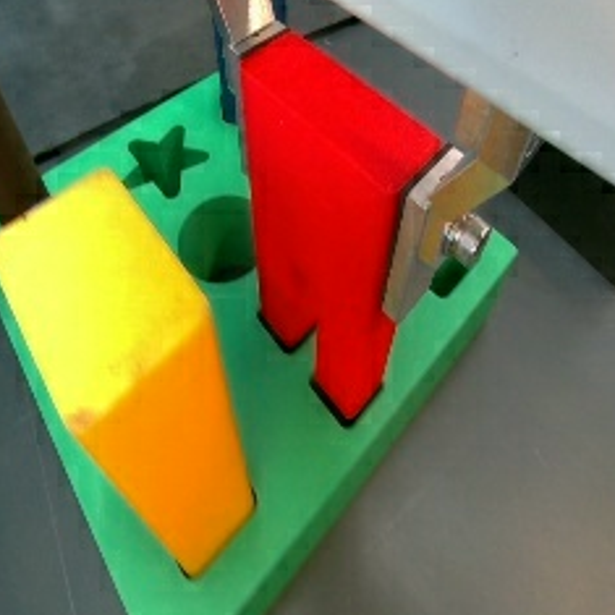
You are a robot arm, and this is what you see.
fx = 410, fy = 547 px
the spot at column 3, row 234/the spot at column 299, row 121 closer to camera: the spot at column 3, row 234
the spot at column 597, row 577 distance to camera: 20.2 centimeters
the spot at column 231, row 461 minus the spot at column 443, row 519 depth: -8.7 centimeters
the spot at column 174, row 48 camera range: 36.9 centimeters
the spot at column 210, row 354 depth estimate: 9.2 centimeters
